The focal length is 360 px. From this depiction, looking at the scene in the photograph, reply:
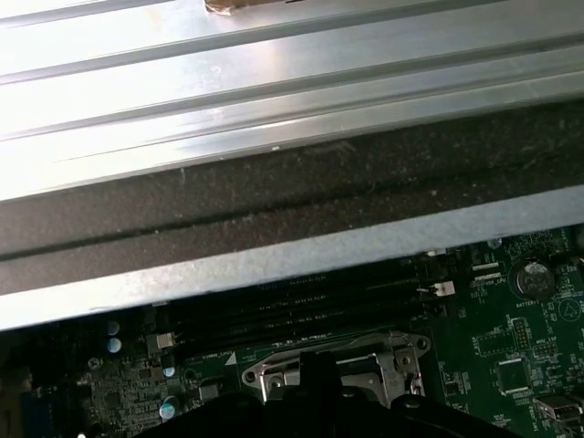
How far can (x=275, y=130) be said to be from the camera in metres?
0.230

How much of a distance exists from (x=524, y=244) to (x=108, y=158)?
25.7 cm

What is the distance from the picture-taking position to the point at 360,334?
0.636 feet

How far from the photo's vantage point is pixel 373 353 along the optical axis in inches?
7.44

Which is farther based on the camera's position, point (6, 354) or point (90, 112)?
point (90, 112)

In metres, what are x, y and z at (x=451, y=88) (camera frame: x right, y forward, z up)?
(0.102, 0.231, 0.087)

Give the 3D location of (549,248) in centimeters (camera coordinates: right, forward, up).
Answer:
(14.5, 20.1, -1.4)

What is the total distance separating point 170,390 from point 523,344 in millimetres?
194

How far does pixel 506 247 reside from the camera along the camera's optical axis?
0.201 m

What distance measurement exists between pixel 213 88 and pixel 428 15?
15.0 centimetres

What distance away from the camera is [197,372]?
19.4cm

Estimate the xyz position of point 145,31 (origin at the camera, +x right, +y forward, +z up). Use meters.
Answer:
(-0.097, 0.236, 0.127)

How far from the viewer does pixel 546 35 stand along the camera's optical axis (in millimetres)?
233

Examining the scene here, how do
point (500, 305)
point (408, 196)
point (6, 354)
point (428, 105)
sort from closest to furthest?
1. point (408, 196)
2. point (6, 354)
3. point (500, 305)
4. point (428, 105)

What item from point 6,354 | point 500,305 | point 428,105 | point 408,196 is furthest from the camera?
point 428,105

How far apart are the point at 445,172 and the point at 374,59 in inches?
8.22

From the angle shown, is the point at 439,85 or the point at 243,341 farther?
the point at 439,85

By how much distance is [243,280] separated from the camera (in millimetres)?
52

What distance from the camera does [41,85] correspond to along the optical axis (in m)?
0.234

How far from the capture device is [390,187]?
5.3cm

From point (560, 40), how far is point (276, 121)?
0.634 ft

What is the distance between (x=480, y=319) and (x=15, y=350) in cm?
24.3
